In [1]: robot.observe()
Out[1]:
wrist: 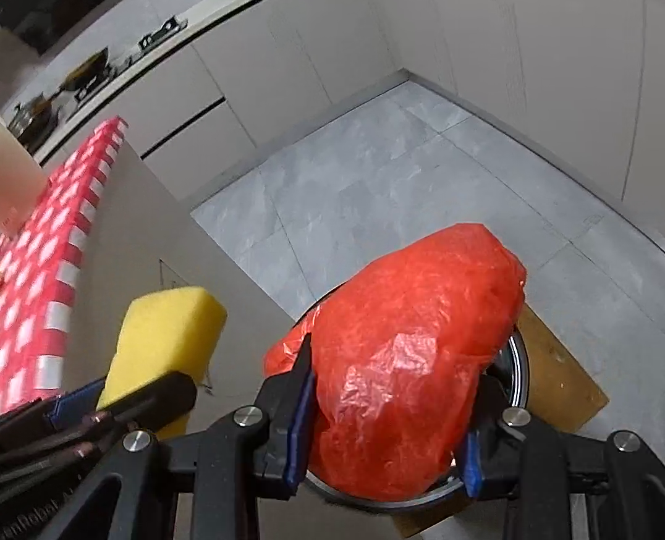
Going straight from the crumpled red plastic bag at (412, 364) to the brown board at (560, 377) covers 0.494 m.
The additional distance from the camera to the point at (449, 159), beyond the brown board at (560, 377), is 0.932 m.
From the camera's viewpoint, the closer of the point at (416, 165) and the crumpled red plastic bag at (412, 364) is the crumpled red plastic bag at (412, 364).
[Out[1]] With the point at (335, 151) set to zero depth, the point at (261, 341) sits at -0.972 m.
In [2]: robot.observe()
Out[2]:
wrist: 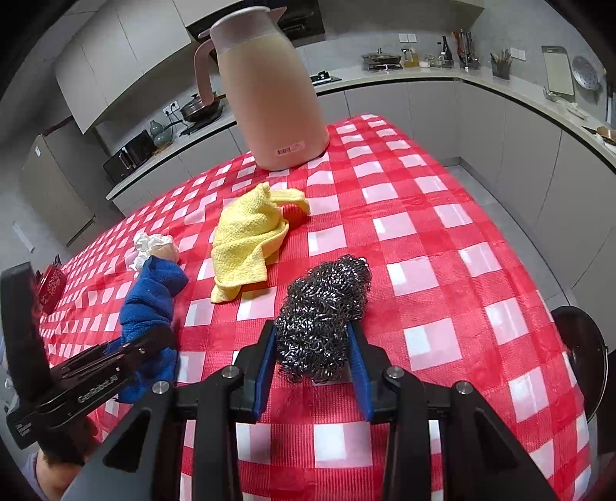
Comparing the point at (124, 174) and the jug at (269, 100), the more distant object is the point at (124, 174).
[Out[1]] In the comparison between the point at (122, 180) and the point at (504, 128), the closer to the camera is the point at (122, 180).
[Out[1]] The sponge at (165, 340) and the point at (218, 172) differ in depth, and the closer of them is the sponge at (165, 340).
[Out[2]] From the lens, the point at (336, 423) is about 0.117 m away.
